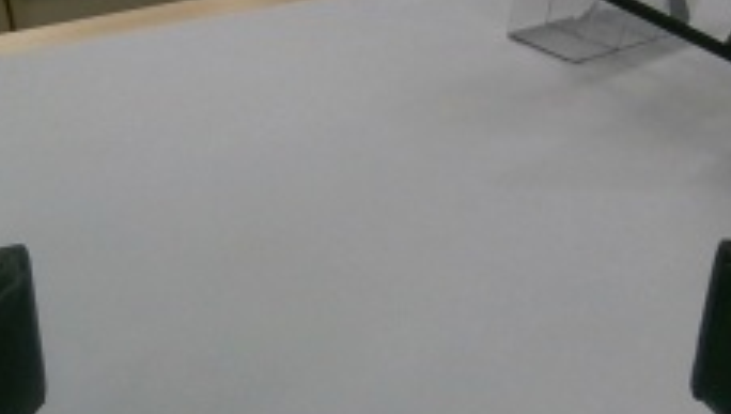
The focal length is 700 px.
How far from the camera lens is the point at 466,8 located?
1.688 feet

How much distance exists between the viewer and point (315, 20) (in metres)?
0.47

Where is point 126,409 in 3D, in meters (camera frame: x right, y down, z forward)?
(-0.071, 0.060, 0.200)

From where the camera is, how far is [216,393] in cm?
20.9

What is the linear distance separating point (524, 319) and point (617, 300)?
0.04m

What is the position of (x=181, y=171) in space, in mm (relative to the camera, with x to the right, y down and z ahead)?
(-84, -16, 310)

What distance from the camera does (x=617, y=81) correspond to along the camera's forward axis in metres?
0.43

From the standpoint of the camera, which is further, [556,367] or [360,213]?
[360,213]

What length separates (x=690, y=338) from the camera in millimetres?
250

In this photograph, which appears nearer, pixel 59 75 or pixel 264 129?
pixel 264 129

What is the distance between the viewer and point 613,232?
300 mm

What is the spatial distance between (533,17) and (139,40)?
0.25 metres

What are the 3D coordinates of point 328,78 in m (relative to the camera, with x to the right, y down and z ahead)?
(-0.022, -0.074, 0.402)

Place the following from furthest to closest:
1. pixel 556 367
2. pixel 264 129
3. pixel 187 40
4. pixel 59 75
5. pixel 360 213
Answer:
1. pixel 187 40
2. pixel 59 75
3. pixel 264 129
4. pixel 360 213
5. pixel 556 367

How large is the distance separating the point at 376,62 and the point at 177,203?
0.596ft

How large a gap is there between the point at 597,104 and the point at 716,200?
0.10 meters

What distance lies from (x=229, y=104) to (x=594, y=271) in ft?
0.66

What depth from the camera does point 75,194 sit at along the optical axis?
0.942 feet

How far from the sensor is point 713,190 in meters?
0.33

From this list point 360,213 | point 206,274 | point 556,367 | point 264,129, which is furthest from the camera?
point 264,129

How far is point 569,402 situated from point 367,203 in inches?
4.67

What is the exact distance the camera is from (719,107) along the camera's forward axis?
0.41 meters

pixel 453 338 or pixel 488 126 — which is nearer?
pixel 453 338
